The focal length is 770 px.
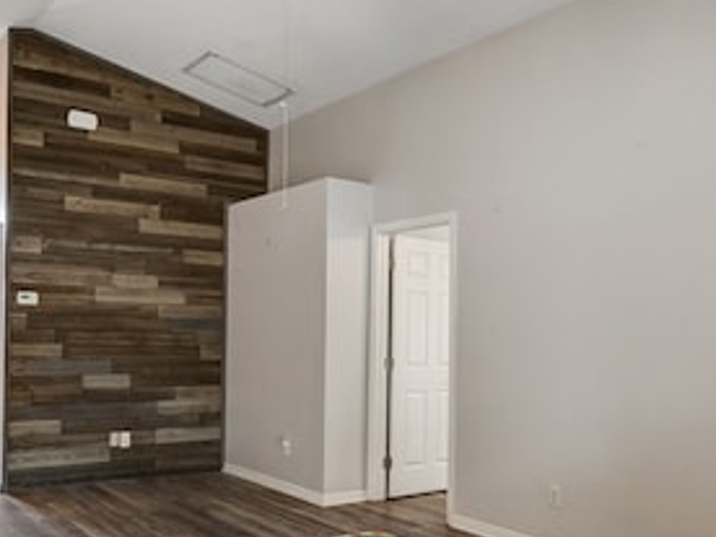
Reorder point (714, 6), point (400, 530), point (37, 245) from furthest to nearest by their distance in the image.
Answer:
point (37, 245) → point (400, 530) → point (714, 6)

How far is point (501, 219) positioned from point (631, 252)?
0.93 meters

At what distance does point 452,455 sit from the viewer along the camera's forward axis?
491cm

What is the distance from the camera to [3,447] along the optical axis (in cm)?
572

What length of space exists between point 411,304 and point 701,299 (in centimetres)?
250

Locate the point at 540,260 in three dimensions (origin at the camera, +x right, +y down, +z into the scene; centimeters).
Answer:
(105, -3, 448)

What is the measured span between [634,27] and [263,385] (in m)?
3.77

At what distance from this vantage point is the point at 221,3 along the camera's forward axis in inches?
206

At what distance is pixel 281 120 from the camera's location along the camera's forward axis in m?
6.87

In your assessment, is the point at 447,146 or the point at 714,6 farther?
the point at 447,146

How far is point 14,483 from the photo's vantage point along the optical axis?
18.8ft

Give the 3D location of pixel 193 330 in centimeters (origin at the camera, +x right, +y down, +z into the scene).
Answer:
(-144, 56, 673)

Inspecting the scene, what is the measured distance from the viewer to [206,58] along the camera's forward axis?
6.01 meters

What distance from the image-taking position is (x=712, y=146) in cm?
371

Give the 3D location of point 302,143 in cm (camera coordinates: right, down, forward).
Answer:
(-48, -104, 668)

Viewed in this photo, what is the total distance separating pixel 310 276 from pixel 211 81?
6.09 feet

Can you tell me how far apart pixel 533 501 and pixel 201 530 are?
203cm

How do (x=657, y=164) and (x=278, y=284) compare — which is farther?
(x=278, y=284)

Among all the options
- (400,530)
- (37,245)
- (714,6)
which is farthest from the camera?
(37,245)

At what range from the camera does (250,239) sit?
6.55 m

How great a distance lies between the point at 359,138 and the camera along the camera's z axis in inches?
235

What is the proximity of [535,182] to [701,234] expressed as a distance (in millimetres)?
1082

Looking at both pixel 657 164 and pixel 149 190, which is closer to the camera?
pixel 657 164
